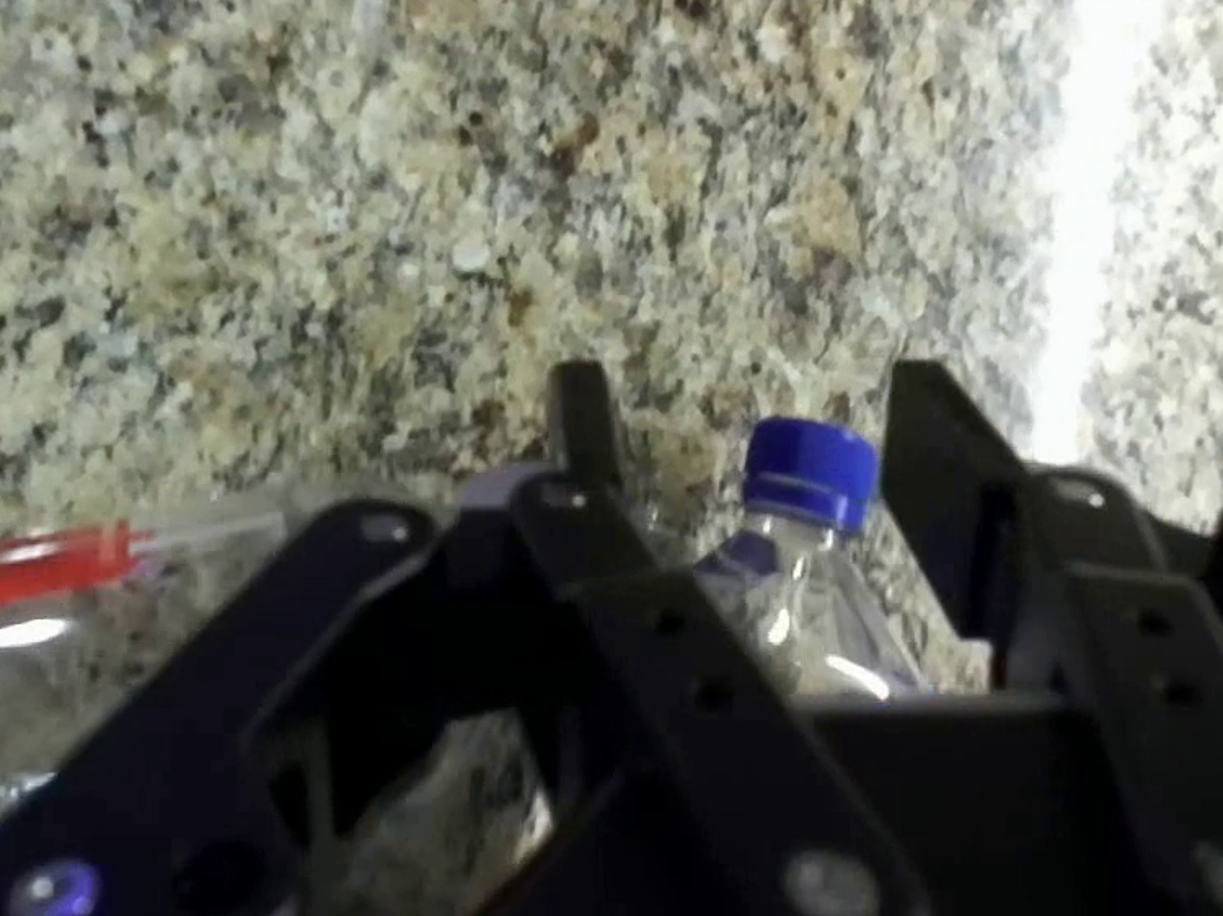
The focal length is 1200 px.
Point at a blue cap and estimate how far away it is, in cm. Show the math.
Position in the image: (807, 481)
Endpoints: (800, 517), (822, 422)
Size in pixels = sqrt((822 - 800)^2 + (517 - 422)^2) = 98 px
Real size ≈ 2.2 cm
Distance = focal length * real size / size in pixels = 1200 * 2.2 / 98 = 26.9 cm
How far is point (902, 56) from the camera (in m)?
0.343
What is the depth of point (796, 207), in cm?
32.9
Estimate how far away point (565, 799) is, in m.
0.109
